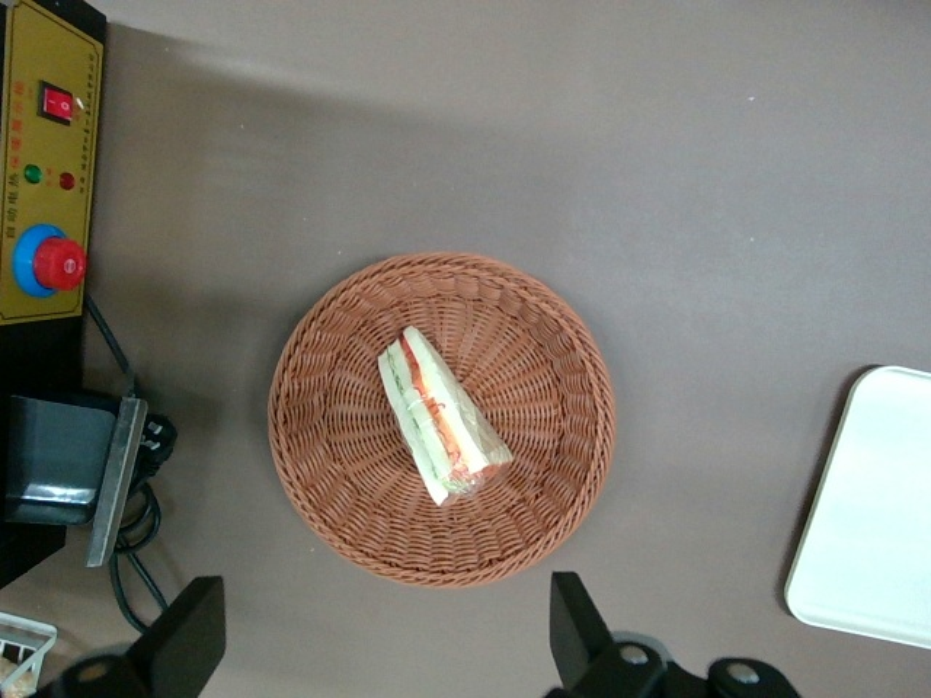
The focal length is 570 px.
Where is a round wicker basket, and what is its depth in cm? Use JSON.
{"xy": [546, 493], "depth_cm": 51.8}
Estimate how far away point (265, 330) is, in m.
0.52
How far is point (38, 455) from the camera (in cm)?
45.6
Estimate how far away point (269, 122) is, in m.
0.49
